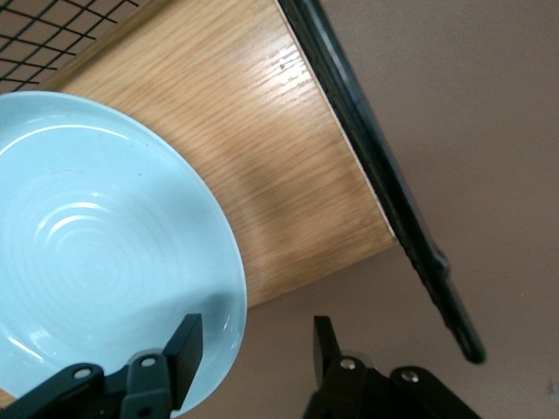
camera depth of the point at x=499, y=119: 28.6 cm.
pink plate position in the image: No pink plate in view.
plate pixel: x=95, y=254
